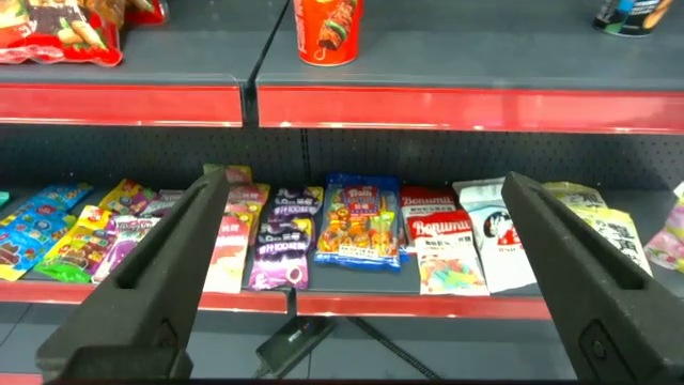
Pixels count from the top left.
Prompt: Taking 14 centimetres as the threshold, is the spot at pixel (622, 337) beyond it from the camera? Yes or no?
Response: No.

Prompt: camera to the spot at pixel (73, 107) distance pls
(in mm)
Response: 366

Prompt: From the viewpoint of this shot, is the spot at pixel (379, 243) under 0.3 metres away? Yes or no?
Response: No.

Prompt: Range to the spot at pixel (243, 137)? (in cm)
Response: 75.5

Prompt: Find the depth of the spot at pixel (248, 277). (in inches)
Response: 25.4

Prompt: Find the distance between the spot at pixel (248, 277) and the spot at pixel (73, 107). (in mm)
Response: 385

